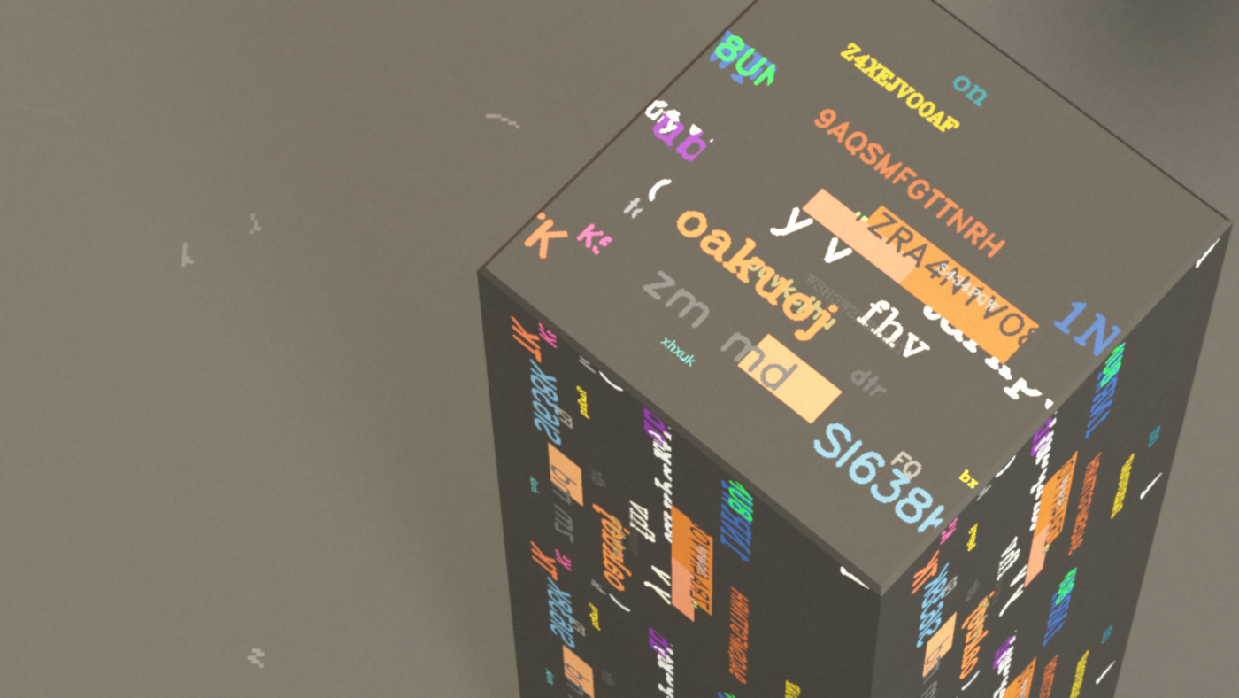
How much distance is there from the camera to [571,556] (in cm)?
60.0

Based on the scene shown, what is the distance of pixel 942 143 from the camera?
54.6 centimetres

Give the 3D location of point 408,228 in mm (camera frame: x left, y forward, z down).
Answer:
(40, 768, -23)

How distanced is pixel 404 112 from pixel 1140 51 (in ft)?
0.463

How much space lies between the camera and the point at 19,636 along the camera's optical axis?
73.2 cm

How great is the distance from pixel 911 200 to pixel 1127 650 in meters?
0.206

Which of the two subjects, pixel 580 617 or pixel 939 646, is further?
pixel 580 617

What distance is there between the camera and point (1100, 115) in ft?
2.547

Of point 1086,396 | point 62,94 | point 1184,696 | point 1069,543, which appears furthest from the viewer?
point 62,94

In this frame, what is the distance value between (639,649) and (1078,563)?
6.6cm

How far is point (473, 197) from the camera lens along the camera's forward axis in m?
0.771

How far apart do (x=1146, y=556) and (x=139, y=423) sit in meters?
0.205

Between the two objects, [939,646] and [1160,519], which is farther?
[1160,519]

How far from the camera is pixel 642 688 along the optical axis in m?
0.623

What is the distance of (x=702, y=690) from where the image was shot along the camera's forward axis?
601mm

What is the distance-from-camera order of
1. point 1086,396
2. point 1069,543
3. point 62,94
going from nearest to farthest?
point 1086,396 → point 1069,543 → point 62,94

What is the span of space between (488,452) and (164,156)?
0.289 feet

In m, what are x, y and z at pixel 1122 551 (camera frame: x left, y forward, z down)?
(-0.076, 0.621, 0.031)

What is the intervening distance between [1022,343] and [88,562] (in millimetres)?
257

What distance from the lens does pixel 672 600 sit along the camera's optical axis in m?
0.581

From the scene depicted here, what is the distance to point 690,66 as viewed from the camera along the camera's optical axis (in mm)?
552

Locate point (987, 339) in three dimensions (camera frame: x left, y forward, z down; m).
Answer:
(-0.048, 0.533, -0.001)
